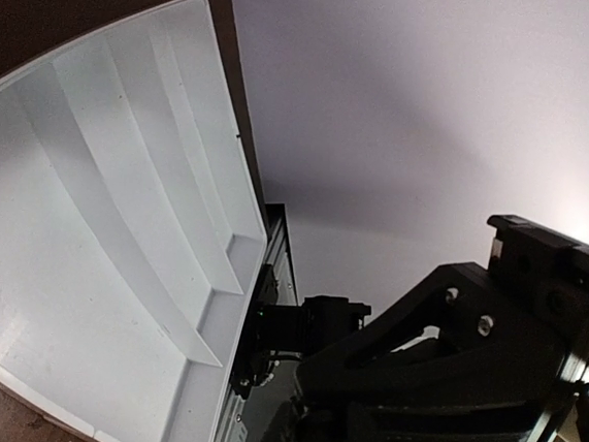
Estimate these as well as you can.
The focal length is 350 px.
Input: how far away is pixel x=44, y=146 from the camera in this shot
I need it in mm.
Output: 144
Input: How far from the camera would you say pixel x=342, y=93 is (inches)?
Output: 18.2
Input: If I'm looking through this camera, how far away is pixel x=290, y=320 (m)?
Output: 0.424
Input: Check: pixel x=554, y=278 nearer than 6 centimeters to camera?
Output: No
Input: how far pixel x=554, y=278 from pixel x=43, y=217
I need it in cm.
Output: 22.0
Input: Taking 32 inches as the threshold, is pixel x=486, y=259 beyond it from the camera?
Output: No
